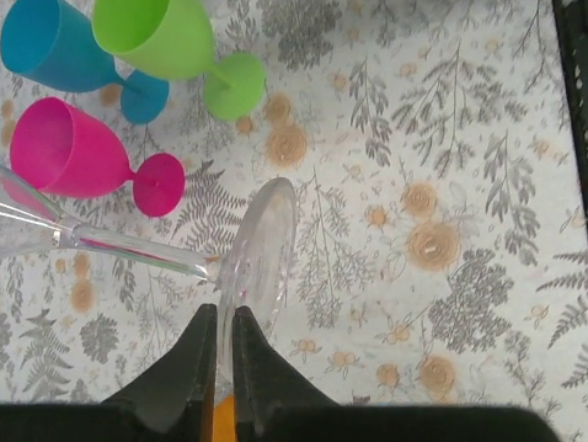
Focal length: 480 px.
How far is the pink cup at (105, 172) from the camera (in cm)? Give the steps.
Actual size ~ 18.2 cm
Opposite edges: (16, 128), (174, 207)
Size in pixels = sqrt((174 - 16)**2 + (207 - 128)**2) = 177 px
Distance from the camera = focal length * actual size / size in pixels = 480 * 18.2 / 177 = 49.4 cm
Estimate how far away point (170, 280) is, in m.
0.537
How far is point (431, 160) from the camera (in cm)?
41.2
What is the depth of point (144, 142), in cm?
57.5
